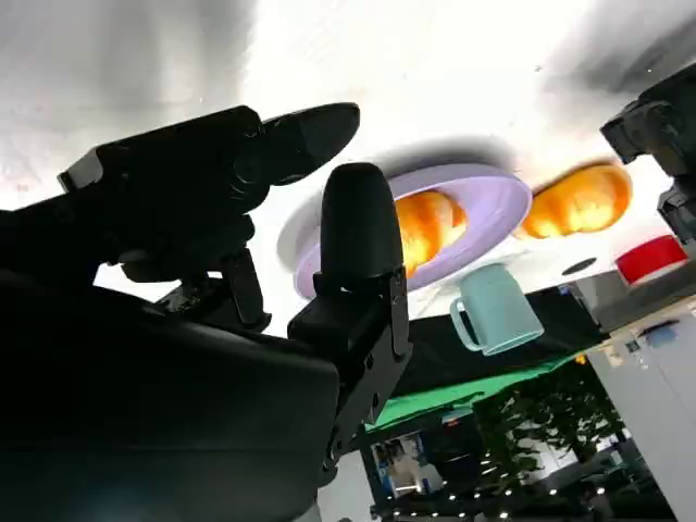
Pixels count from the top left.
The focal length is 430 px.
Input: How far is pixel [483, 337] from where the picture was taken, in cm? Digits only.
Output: 50.7
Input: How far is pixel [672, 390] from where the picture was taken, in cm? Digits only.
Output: 213.4
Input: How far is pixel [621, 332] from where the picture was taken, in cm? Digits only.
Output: 203.1
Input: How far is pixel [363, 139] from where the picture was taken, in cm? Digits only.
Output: 24.2
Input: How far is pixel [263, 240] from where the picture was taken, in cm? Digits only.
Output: 30.2
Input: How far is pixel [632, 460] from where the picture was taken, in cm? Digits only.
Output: 364.4
